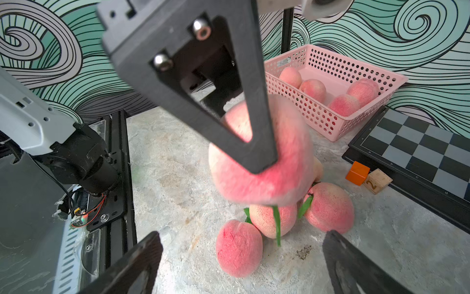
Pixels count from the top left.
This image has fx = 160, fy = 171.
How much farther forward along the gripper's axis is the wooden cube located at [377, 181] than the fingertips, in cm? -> 18.9 cm forward.
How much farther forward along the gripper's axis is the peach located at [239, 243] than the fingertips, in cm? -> 8.4 cm forward.
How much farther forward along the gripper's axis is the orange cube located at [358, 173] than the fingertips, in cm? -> 20.8 cm forward.
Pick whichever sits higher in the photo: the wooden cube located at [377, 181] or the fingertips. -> The wooden cube located at [377, 181] is higher in the photo.
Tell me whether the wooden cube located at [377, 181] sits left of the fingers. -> no
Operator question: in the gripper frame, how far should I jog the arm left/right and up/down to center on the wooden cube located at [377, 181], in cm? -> Aligning the claw with the wooden cube located at [377, 181] in gripper coordinates takes 25.8 cm right and 10.7 cm down.
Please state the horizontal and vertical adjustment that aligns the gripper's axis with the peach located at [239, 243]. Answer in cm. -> To center the peach located at [239, 243] on the tool axis, the gripper moves 0.2 cm left and 12.4 cm down.
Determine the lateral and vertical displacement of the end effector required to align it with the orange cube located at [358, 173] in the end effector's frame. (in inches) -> The gripper should go 9.1 in right and 4.1 in down.
